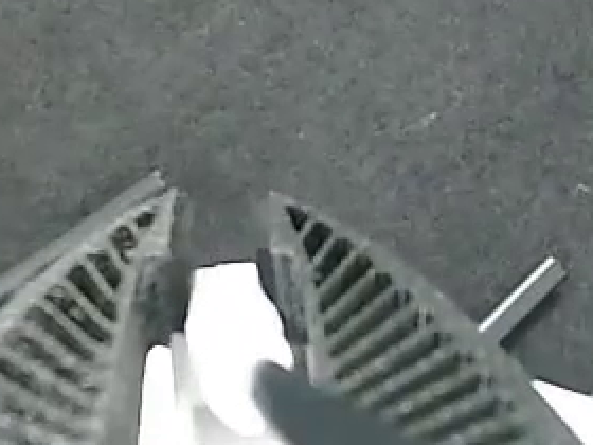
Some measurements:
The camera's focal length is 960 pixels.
depth of the point at column 361, row 196 -> Roughly 18.0 cm
depth of the point at column 198, row 439 -> Roughly 13.4 cm
depth of the point at column 18, row 363 -> Roughly 9.8 cm
depth of the point at column 375, row 221 -> Roughly 17.8 cm
depth of the point at column 128, row 164 -> Roughly 17.9 cm
